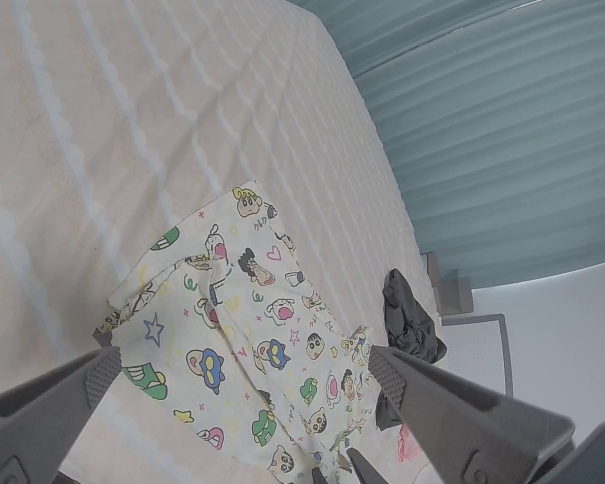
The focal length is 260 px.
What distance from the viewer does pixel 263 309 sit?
1.107 ft

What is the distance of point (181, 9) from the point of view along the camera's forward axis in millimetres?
302

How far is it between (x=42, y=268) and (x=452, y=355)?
195.0 centimetres

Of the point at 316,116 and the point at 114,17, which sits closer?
the point at 114,17

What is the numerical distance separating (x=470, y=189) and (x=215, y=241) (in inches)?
66.32

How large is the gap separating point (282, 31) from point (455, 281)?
1.975 m

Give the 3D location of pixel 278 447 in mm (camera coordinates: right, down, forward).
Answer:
(-19, 277, 307)

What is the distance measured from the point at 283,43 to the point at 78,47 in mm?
558

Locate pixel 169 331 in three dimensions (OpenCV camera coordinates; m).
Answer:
(-0.113, 0.081, 0.207)

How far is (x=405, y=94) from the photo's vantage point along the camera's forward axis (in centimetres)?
132.6

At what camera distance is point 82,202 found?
0.553 feet

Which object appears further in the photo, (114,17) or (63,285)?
(114,17)

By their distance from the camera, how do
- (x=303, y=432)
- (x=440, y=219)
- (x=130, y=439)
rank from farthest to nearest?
1. (x=440, y=219)
2. (x=303, y=432)
3. (x=130, y=439)

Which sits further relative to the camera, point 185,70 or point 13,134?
point 185,70

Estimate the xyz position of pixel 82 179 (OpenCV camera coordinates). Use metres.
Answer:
(-0.184, -0.052, 0.170)

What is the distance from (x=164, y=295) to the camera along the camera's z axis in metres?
0.215

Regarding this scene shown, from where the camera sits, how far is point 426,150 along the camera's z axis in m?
1.467

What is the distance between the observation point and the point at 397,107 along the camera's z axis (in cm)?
138.5

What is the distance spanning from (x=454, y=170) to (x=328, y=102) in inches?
43.57

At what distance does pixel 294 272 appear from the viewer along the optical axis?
400 mm

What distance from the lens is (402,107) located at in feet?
4.510

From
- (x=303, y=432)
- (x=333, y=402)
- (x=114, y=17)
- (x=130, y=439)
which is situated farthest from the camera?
(x=333, y=402)

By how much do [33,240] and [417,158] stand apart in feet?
5.632
